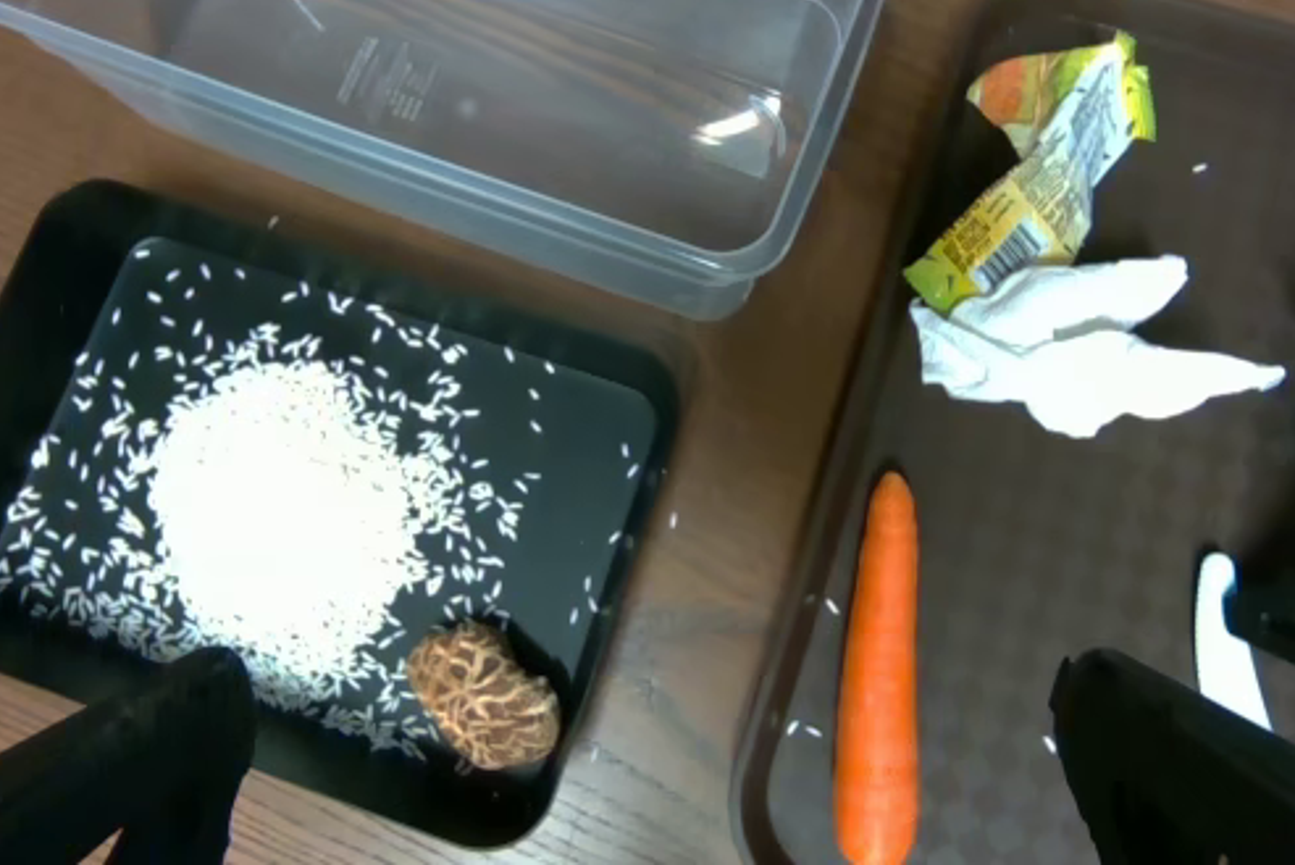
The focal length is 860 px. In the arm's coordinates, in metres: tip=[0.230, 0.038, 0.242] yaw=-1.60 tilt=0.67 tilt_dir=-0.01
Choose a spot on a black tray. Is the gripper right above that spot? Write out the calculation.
Black tray: at (80, 272)
Where the gripper would land: (665, 610)
Offset right in the picture ≈ -0.251 m
Offset up in the picture ≈ 0.136 m
Picture right, in the arm's axes = (cos(yaw), sin(yaw)) = (cos(-1.60), sin(-1.60)) = (-0.029, -1.000)
Picture up, in the arm's axes = (-sin(yaw), cos(yaw)) = (1.000, -0.029)
Move = offset right × picture right + offset up × picture up = -0.251 × (-0.029, -1.000) + 0.136 × (1.000, -0.029) = (0.143, 0.247) m
Goal = tip + move = (0.230, 0.038) + (0.143, 0.247) = (0.373, 0.285) m
Length of the move = √(0.143² + 0.247²) = 0.285 m
Lined up (within 0.02 m)? 0.285 ≥ 0.02, so no
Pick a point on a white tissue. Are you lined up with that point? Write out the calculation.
White tissue: at (1036, 348)
Where the gripper would land: (665, 610)
Offset right in the picture ≈ 0.141 m
Offset up in the picture ≈ 0.099 m
Picture right, in the arm's axes = (cos(yaw), sin(yaw)) = (cos(-1.60), sin(-1.60)) = (-0.029, -1.000)
Picture up, in the arm's axes = (-sin(yaw), cos(yaw)) = (1.000, -0.029)
Move = offset right × picture right + offset up × picture up = 0.141 × (-0.029, -1.000) + 0.099 × (1.000, -0.029) = (0.095, -0.144) m
Goal = tip + move = (0.230, 0.038) + (0.095, -0.144) = (0.325, -0.106) m
Length of the move = √(0.095² + (-0.144)²) = 0.173 m
Lined up (within 0.02 m)? 0.173 ≥ 0.02, so no
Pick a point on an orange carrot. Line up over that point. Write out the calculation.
Orange carrot: at (878, 790)
Where the gripper would land: (665, 610)
Offset right in the picture ≈ 0.077 m
Offset up in the picture ≈ -0.061 m
Picture right, in the arm's axes = (cos(yaw), sin(yaw)) = (cos(-1.60), sin(-1.60)) = (-0.029, -1.000)
Picture up, in the arm's axes = (-sin(yaw), cos(yaw)) = (1.000, -0.029)
Move = offset right × picture right + offset up × picture up = 0.077 × (-0.029, -1.000) + (-0.061) × (1.000, -0.029) = (-0.063, -0.075) m
Goal = tip + move = (0.230, 0.038) + (-0.063, -0.075) = (0.167, -0.037) m
Length of the move = √((-0.063)² + (-0.075)²) = 0.098 m
Lined up before moving (within 0.02 m)? 0.098 ≥ 0.02, so no
